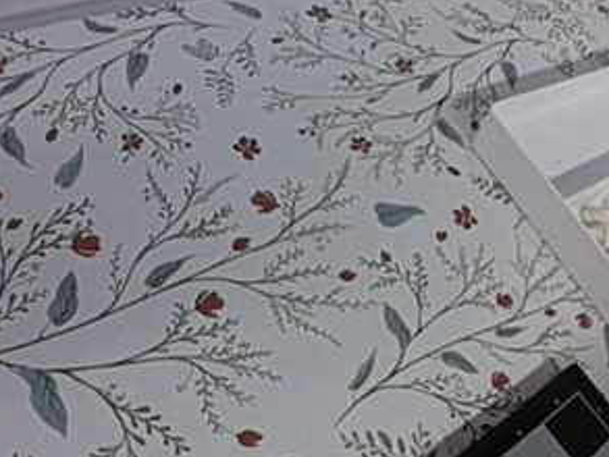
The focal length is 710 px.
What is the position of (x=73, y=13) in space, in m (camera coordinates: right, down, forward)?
(-0.162, -0.144, 0.458)

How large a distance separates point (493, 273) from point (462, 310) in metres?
0.04

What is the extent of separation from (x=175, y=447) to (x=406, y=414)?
0.391ft

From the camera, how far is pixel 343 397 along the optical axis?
1.169ft

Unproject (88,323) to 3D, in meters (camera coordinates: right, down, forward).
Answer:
(-0.110, 0.048, 0.348)

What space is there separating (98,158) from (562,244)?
290mm

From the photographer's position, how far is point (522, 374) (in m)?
0.39

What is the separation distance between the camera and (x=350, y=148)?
44.7 centimetres

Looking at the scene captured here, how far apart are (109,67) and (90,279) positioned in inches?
5.94

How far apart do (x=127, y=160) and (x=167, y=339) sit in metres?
0.11

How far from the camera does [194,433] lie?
330 millimetres

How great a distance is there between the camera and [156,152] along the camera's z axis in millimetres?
413

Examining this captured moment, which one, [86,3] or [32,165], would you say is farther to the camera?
[86,3]

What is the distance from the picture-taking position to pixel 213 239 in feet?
1.28

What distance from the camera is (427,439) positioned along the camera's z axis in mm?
353

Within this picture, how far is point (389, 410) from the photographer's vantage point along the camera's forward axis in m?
0.36

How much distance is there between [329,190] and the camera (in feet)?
1.40

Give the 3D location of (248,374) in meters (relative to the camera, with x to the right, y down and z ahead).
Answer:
(-0.029, 0.073, 0.352)

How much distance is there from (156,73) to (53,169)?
9.9 cm

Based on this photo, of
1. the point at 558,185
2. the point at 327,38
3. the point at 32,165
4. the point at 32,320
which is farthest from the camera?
the point at 327,38

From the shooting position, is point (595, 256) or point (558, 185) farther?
point (558, 185)

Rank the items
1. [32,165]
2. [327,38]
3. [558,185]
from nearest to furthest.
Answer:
[32,165], [558,185], [327,38]

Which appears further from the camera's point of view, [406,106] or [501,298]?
[406,106]
